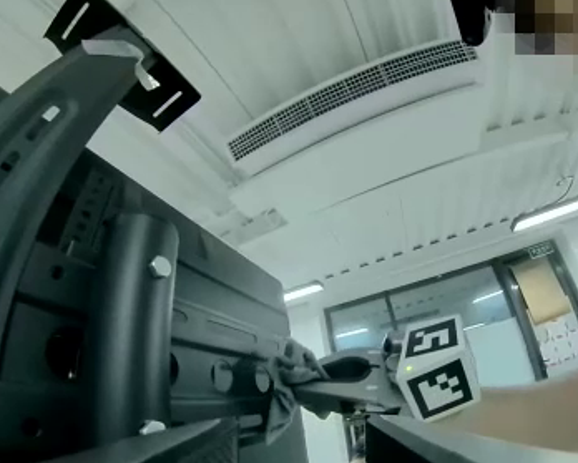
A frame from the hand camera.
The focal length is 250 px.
[request] How far into the scene is the spot at pixel 216,350, counting from the camera? Roughly is fine.
[reply] ~0.2 m
[request] Find the distance between the spot at pixel 372,312 and the camera. Roughly is fine.
[reply] ~3.5 m
[request] Range to the spot at pixel 259,211? Roughly is fine.
[reply] ~1.8 m
